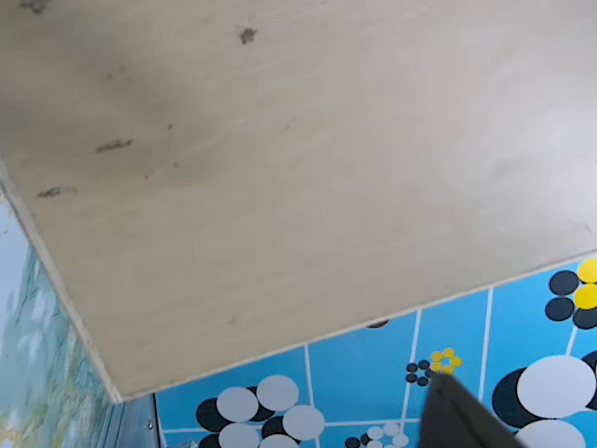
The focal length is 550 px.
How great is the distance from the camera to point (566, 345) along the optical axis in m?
0.683

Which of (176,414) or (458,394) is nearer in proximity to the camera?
(458,394)

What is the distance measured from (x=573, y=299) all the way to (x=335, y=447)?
0.293 m

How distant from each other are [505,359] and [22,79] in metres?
0.661

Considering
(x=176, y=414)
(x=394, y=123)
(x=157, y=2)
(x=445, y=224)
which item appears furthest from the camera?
(x=176, y=414)

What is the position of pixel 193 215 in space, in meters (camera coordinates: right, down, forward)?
(-0.025, -0.002, 0.130)

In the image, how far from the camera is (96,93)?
0.102 metres

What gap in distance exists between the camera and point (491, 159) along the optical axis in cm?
14.9

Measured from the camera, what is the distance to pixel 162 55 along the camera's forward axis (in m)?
0.102

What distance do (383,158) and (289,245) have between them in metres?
0.030

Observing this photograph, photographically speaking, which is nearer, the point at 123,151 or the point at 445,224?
the point at 123,151

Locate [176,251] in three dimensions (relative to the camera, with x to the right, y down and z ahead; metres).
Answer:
(-0.030, 0.005, 0.135)

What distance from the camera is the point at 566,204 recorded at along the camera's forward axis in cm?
16.7

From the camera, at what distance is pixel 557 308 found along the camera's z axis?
0.661 metres

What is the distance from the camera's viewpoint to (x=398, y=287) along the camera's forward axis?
0.548 ft

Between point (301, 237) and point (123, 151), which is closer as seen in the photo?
point (123, 151)

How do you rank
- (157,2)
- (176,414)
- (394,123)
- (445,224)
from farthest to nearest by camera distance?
(176,414), (445,224), (394,123), (157,2)

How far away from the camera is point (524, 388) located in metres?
0.705

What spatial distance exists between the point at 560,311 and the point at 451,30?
1.954ft

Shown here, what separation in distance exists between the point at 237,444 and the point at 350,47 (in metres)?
0.661

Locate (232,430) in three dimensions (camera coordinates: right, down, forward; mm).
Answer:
(-85, 215, 706)

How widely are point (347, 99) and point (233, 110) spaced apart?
26 millimetres

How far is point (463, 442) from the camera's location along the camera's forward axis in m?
0.097
